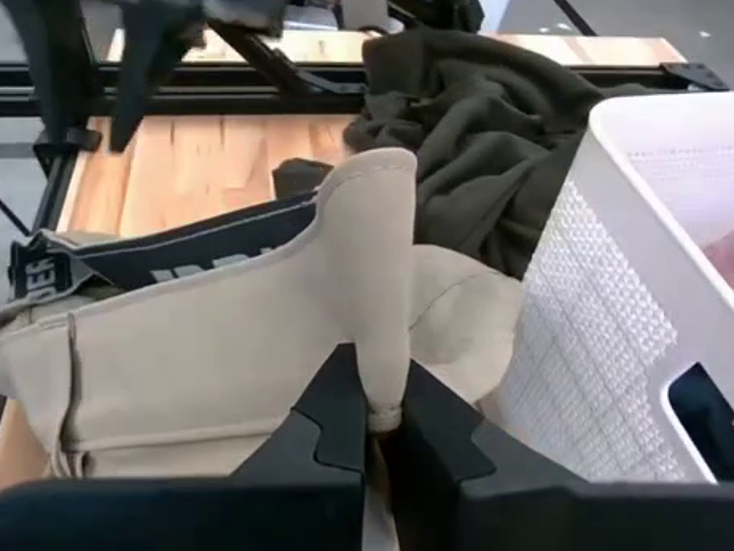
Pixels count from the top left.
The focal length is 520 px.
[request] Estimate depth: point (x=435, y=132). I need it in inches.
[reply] 17.7 in
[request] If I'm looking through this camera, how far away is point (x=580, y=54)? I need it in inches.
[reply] 27.8 in
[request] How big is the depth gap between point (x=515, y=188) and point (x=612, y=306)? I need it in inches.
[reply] 6.3 in
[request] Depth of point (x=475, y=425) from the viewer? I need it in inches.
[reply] 2.9 in
